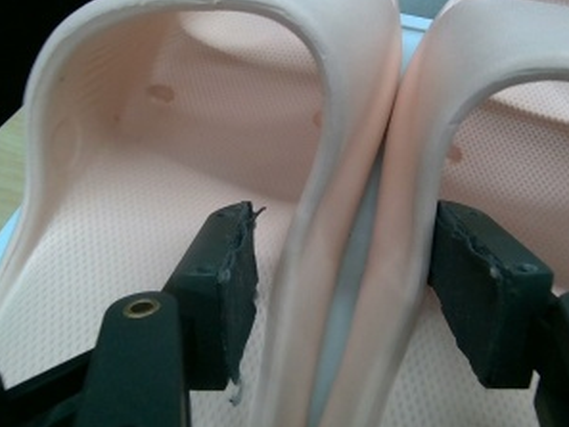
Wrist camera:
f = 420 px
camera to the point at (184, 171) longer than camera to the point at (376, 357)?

Yes

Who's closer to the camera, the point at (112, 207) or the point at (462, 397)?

point at (462, 397)

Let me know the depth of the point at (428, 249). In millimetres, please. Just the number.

95

